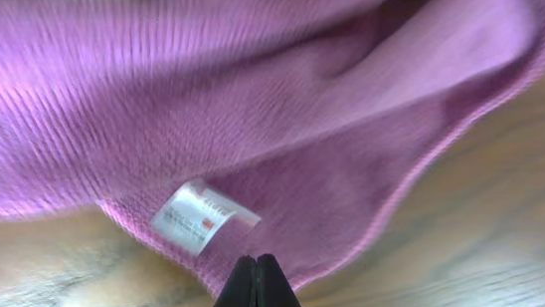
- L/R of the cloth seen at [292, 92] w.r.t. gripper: right
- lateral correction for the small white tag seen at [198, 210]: left
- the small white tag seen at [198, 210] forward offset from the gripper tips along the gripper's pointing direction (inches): 1
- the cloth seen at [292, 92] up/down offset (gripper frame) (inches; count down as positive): -2
